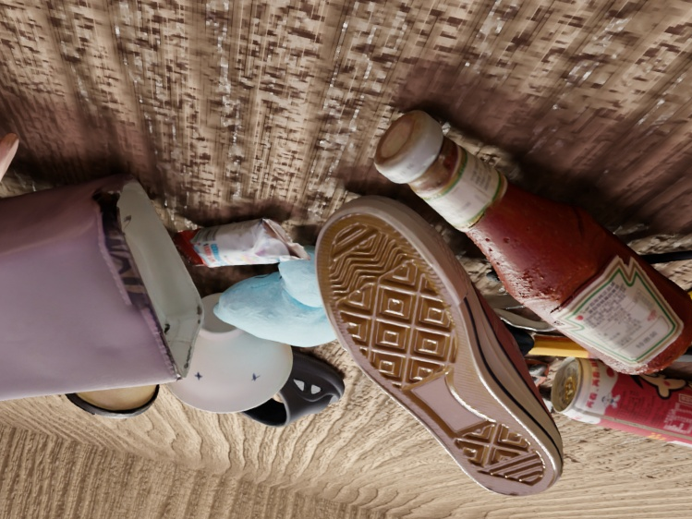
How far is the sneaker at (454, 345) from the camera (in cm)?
55.3
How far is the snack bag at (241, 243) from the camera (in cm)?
59.3
